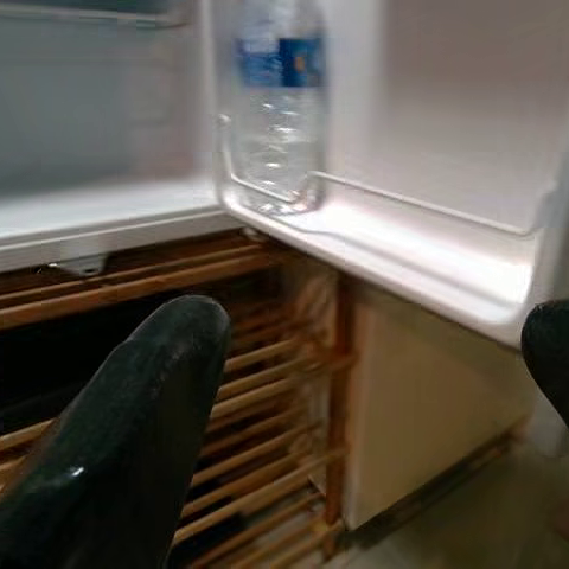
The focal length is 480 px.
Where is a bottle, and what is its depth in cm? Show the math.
Location: (277, 101)
Opposite edges: (232, 107), (321, 107)
Apparent span = 321 - 232 = 89 px
True span ~ 6.4 cm
Distance = focal length * true span / apparent span = 480 * 6.4 / 89 = 34.5 cm
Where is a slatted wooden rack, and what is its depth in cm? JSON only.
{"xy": [277, 506], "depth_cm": 90.1}
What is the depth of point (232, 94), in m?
0.34
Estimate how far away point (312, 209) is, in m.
0.35
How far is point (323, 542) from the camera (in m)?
0.83
